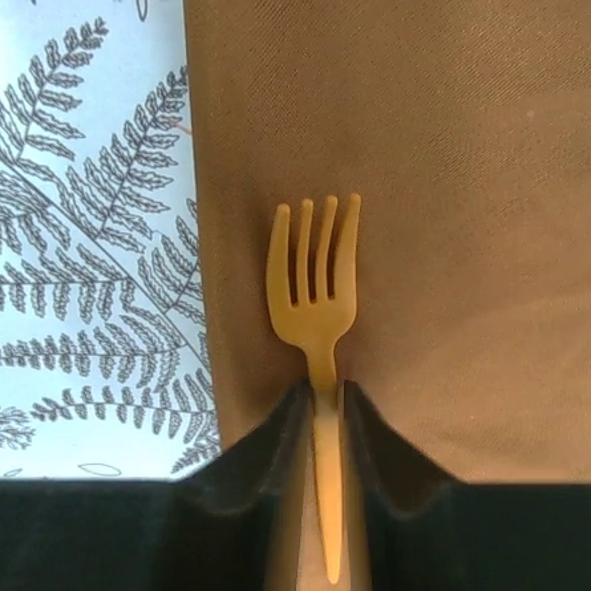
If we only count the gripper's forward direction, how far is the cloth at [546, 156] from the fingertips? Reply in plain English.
Measured along the approach axis, the fingertips are short of the cloth at [546, 156] by 3.0 centimeters.
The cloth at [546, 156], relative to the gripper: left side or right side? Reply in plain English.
For alignment with the cloth at [546, 156], the direction of travel is right.
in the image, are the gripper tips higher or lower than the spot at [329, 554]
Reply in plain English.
The gripper tips are higher in the image.
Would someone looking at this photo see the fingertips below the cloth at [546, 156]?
Yes.
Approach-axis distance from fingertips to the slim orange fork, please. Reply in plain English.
Along where the gripper points, the separation between its tips and the slim orange fork is 0.6 centimeters.
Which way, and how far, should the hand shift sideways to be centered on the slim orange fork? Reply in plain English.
The horizontal offset in the image from the tool tip to the slim orange fork is 0.4 centimeters left.
